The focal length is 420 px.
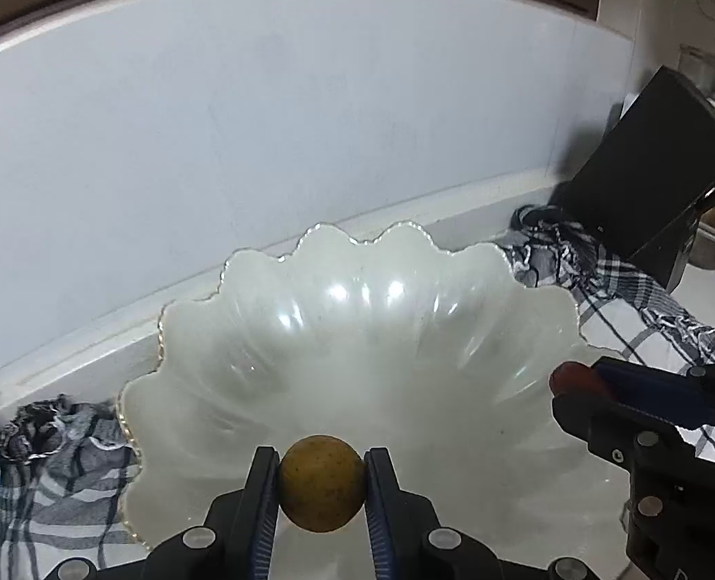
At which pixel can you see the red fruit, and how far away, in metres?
[570, 378], 0.146 metres

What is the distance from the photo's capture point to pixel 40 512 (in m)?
0.179

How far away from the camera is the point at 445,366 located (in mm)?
282

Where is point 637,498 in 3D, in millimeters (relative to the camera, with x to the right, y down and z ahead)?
(78, 52, 85)

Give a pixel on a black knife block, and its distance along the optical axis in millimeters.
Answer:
(662, 183), 319 millimeters

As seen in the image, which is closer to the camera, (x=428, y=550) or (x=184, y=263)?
(x=428, y=550)

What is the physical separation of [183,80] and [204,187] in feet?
0.229

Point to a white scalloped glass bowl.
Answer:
(360, 326)

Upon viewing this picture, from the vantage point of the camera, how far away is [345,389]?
0.269 metres

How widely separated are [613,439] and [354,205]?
25.3cm

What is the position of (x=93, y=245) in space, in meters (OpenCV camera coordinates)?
(-0.153, -0.032, 0.212)

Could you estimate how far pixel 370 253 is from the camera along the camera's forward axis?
302 mm

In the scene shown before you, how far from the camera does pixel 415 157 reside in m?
0.330

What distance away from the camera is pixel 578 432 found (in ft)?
0.432

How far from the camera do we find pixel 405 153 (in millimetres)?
322

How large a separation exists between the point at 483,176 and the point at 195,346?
31.1cm

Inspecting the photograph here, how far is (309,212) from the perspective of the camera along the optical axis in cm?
30.2

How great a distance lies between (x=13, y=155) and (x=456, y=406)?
300 mm

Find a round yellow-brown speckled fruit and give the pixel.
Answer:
(323, 482)

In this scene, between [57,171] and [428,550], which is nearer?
[428,550]

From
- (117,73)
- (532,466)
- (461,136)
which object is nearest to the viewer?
(117,73)
